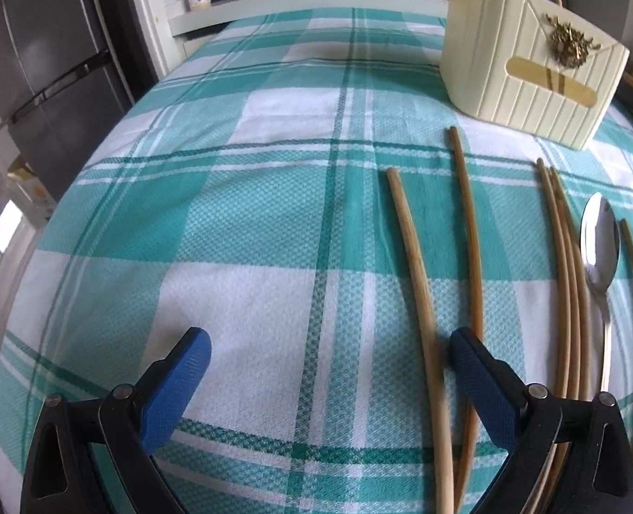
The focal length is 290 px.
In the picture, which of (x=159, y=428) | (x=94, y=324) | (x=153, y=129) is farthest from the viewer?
(x=153, y=129)

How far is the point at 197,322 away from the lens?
0.122m

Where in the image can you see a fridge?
(52, 81)

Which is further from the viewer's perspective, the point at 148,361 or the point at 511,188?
the point at 511,188

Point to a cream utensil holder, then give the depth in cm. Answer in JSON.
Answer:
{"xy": [530, 77], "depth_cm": 14.2}

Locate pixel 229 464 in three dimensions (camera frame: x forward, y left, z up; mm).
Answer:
(88, 35, -82)

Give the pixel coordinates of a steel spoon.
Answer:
[602,244]

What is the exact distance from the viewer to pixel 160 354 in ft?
0.377

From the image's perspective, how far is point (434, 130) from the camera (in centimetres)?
18.5

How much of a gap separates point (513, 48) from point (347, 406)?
25.0cm

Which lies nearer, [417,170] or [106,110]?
[417,170]

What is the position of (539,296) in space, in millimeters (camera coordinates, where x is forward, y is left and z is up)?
(113, -114, -21)

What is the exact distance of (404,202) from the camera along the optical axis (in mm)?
146

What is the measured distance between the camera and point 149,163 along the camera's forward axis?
0.632 ft

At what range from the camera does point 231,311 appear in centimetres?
12.4

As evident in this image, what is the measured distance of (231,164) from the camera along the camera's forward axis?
0.179m

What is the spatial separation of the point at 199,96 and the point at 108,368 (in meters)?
0.262

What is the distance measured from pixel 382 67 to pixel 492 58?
13.5 cm

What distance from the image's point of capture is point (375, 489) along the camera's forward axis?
0.263ft

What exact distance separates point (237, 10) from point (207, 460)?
2.354 ft
